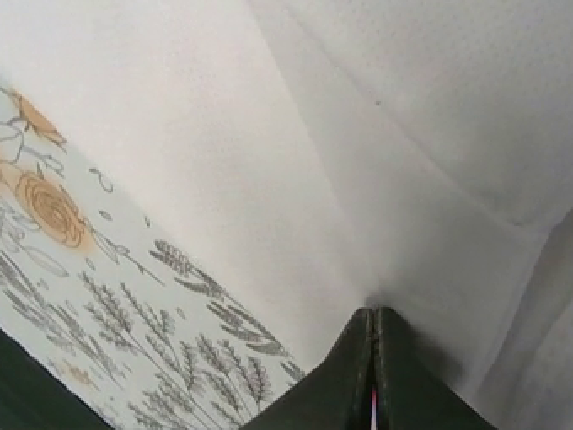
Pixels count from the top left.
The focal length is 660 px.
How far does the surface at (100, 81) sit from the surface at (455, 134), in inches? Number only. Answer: 3.7
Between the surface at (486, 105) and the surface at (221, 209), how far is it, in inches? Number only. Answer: 3.1
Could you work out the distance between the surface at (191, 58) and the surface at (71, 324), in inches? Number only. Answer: 5.9
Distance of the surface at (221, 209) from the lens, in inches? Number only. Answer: 6.5
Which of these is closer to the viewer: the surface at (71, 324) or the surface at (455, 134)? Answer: surface at (455, 134)
